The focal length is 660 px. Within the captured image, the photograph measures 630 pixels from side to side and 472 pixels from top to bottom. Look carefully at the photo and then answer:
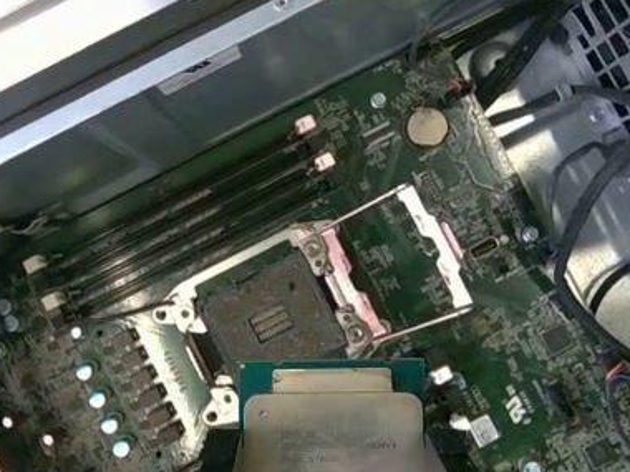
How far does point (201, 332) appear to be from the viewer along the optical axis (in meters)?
0.325

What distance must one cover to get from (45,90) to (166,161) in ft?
0.440

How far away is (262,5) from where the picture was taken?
182 mm

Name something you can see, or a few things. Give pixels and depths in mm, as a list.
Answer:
- open cpu cover (413, 262): 330 mm

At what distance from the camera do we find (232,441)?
0.149 metres

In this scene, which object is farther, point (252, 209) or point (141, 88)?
point (252, 209)

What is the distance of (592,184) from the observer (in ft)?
0.891

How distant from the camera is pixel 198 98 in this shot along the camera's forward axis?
251 mm

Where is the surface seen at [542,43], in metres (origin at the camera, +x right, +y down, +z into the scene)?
(0.122, -0.103, 0.351)

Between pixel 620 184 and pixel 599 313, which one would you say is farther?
pixel 599 313

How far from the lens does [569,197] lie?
1.130ft

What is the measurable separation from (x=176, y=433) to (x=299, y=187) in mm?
134

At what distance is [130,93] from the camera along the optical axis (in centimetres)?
18.2

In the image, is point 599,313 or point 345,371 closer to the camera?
point 345,371

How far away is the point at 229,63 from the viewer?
23.1cm

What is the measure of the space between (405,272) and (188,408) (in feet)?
0.414

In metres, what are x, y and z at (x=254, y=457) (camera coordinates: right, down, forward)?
(-0.014, 0.052, 0.158)

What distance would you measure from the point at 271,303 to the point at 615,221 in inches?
7.21
